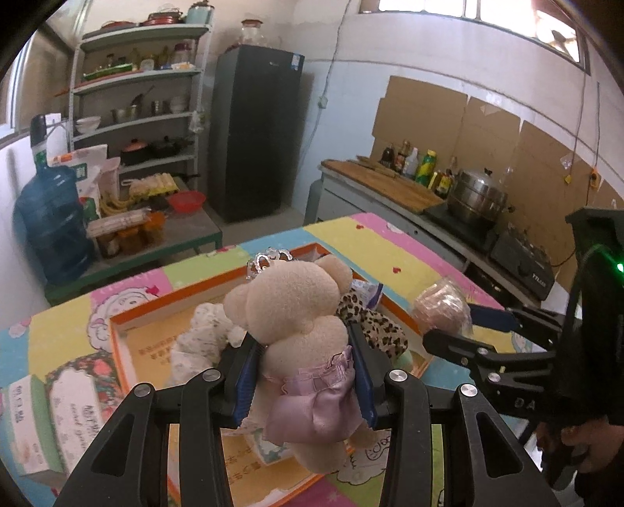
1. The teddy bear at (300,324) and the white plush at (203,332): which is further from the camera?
The white plush sits farther back.
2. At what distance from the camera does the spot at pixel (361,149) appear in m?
1.57 m.
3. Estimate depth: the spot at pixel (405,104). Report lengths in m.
I'd estimate 1.17 m.
